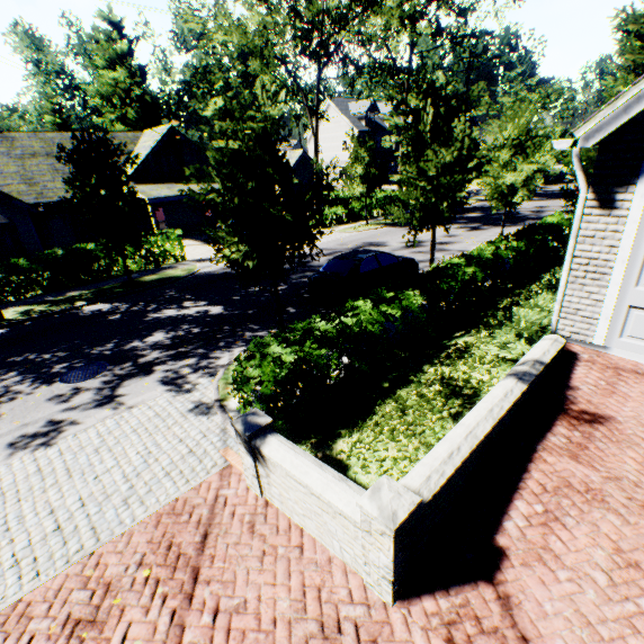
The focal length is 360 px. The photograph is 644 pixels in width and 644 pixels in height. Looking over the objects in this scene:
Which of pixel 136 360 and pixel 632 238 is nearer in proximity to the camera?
pixel 632 238

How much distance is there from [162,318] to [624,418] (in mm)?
13283

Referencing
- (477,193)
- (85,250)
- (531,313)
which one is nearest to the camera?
(531,313)

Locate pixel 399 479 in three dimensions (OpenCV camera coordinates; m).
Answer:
(1.17, 2.36, 5.27)

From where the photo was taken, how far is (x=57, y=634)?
4.10 meters

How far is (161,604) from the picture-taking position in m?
4.19

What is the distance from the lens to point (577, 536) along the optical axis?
3673 mm

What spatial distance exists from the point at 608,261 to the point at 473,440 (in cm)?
412

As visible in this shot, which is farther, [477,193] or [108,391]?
[477,193]

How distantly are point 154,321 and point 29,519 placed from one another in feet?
26.7

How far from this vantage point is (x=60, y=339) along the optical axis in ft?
40.5

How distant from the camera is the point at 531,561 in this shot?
360 centimetres

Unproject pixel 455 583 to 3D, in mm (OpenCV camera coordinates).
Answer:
(1415, 2768, 3642)

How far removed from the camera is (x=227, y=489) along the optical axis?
5.85 metres

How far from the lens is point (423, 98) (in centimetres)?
1268

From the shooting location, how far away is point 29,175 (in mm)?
24945

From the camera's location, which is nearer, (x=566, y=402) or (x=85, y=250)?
(x=566, y=402)

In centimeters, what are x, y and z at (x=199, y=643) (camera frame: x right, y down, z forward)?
(-127, 336, 369)

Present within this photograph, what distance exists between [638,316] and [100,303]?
17.5m

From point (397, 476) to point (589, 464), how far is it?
8.22 feet

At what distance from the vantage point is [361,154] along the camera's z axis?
24961mm

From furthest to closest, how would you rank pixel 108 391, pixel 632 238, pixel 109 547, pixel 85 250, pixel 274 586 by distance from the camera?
pixel 85 250 > pixel 108 391 > pixel 632 238 > pixel 109 547 > pixel 274 586

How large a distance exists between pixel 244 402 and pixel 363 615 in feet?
13.5
